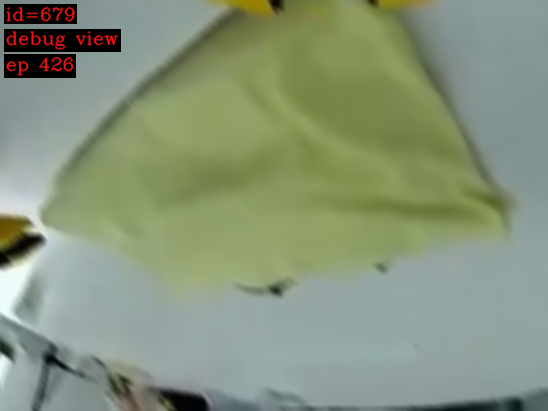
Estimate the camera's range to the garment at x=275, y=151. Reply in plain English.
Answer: 8.3 in, roughly.
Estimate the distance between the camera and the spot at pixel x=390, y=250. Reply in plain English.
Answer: That's 10.7 in.
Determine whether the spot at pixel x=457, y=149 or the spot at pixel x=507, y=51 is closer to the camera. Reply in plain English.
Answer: The spot at pixel x=507, y=51 is nearer the lens.
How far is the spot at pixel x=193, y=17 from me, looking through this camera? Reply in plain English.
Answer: 6.7 in or so.
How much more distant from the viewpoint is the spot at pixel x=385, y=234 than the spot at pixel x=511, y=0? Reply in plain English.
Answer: Close to 5.1 in.
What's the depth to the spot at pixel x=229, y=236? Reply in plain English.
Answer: Somewhere near 11.8 in.
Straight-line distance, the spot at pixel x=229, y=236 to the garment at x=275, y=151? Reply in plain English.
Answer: Roughly 4.4 in in a straight line.
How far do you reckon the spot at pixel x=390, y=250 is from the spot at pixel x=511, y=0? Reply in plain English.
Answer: ~7.6 in
